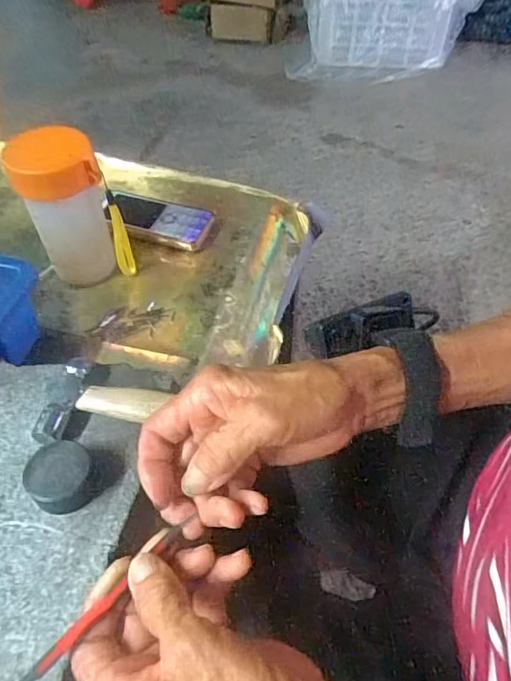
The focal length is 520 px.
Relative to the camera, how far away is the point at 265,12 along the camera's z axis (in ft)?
6.993

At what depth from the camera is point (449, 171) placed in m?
1.593

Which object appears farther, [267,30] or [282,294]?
[267,30]

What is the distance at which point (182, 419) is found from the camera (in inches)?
10.50

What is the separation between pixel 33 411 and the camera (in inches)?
13.70

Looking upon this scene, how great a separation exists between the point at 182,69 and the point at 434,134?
999 millimetres

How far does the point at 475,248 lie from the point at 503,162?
0.461 m

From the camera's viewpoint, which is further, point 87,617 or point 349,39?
point 349,39

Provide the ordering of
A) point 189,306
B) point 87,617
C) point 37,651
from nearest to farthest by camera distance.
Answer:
point 87,617
point 37,651
point 189,306

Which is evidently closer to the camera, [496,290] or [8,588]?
[8,588]

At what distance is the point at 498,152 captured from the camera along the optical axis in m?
1.664

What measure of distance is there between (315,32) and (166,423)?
2.063 meters

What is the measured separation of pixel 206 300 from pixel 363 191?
3.850 ft

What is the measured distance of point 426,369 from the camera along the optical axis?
0.962 feet

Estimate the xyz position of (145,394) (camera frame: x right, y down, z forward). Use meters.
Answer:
(-0.071, 0.035, 0.339)

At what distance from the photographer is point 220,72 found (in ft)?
6.730

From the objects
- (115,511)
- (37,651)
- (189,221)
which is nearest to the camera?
(37,651)

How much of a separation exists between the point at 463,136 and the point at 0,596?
1.893 m

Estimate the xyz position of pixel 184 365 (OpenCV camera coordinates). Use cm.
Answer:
(-6.0, 2.2, 44.2)

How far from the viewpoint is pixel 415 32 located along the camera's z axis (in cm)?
195.7

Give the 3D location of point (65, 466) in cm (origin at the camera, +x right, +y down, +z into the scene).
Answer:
(-10.9, 7.2, 30.0)

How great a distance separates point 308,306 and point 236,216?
2.185 ft

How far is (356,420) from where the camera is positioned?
0.276m
